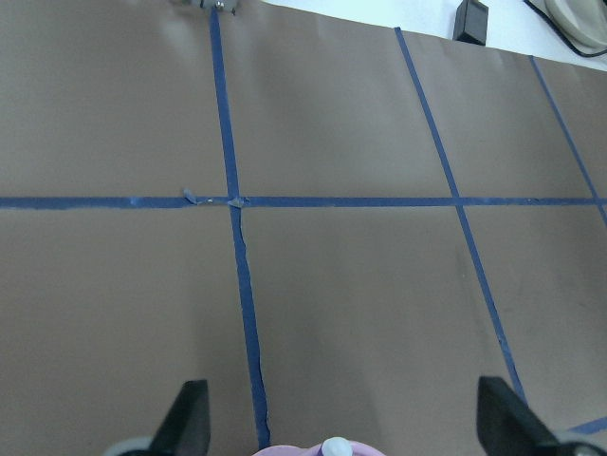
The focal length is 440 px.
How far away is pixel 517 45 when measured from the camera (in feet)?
2.59

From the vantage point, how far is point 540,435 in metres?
0.11

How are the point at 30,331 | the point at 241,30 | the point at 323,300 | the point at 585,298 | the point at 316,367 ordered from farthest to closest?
the point at 585,298
the point at 241,30
the point at 323,300
the point at 316,367
the point at 30,331

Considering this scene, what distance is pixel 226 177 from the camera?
1.234 ft

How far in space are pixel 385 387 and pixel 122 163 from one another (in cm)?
27.5

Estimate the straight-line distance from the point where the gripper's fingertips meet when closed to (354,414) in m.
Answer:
0.20

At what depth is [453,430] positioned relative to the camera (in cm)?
36.4

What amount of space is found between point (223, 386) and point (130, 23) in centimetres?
32.8

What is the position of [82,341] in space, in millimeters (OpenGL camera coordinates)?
(-146, -73, -288)

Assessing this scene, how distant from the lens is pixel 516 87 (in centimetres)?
60.1

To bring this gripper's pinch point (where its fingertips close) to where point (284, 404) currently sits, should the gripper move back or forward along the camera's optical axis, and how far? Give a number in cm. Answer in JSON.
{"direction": "forward", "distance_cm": 16.0}

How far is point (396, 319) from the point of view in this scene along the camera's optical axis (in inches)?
15.14

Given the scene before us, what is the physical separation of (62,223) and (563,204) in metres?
0.54

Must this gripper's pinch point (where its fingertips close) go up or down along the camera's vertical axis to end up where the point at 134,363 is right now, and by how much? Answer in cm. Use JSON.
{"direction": "down", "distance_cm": 3.2}

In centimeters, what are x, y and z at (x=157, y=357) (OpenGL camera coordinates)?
(-10.1, -8.7, -30.1)

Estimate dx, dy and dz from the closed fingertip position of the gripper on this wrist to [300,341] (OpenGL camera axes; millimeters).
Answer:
(-17, -30, -184)

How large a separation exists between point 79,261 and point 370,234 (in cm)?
24.2

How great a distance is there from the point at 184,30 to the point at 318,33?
15.1 cm

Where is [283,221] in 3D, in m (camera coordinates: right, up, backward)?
(-0.020, 0.007, -0.380)

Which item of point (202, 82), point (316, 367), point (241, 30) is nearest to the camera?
point (316, 367)

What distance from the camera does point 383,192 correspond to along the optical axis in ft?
1.43

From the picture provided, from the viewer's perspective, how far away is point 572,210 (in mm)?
540

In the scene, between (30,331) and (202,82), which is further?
(202,82)

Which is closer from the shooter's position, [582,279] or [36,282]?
[36,282]

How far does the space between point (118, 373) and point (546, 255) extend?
1.462ft

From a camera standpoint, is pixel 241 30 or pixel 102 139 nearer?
pixel 102 139

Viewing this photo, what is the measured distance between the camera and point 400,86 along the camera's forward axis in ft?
1.67
